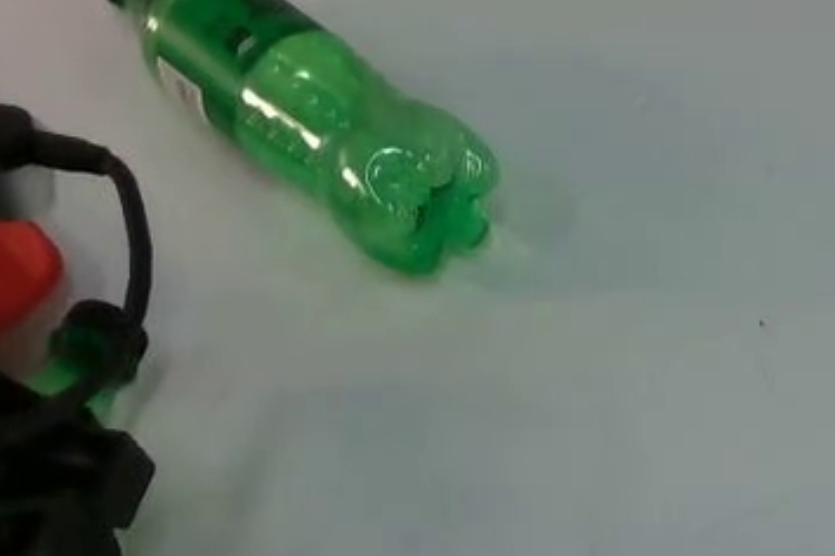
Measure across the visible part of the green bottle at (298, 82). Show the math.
True size ~ 5.8 cm
Edges: (243, 152), (335, 37)
Size in pixels = sqrt((335 - 243)**2 + (152 - 37)**2) = 147 px
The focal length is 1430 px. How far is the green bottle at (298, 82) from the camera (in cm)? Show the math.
Depth = focal length * true size / size in pixels = 1430 * 5.8 / 147 = 56.4 cm
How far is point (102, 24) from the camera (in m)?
0.673
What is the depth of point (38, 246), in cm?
55.4
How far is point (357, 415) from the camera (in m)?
0.513
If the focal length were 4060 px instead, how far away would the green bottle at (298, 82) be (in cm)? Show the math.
Depth = focal length * true size / size in pixels = 4060 * 5.8 / 147 = 160.2 cm
